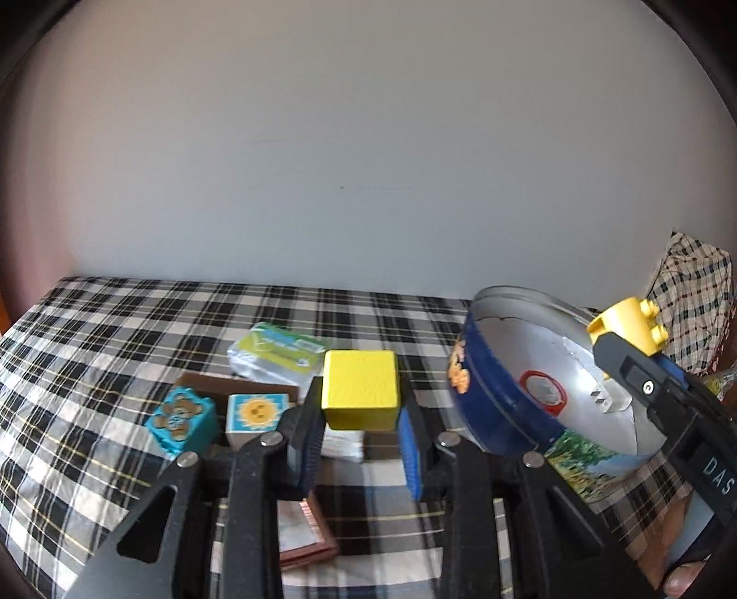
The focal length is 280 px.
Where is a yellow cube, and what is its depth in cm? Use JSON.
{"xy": [360, 390], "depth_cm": 10.1}
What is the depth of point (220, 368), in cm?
22.6
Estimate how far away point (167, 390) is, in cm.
18.9
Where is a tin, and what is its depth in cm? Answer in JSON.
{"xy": [488, 415], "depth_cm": 18.1}
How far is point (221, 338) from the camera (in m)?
0.259
